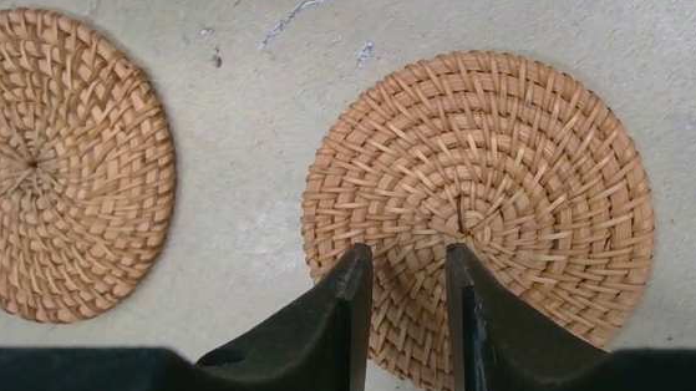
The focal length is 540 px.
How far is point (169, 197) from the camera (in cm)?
17.5
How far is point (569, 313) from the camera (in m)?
0.149
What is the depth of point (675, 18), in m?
0.140
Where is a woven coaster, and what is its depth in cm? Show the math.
Location: (42, 146)
Opposite edges: (37, 11), (48, 322)
Apparent span = √((48 - 37)² + (322 - 11)²) = 311 px
Actual span ≈ 10.6 cm
Depth = focal length · actual span / apparent span = 540 · 10.6 / 311 = 18.4 cm
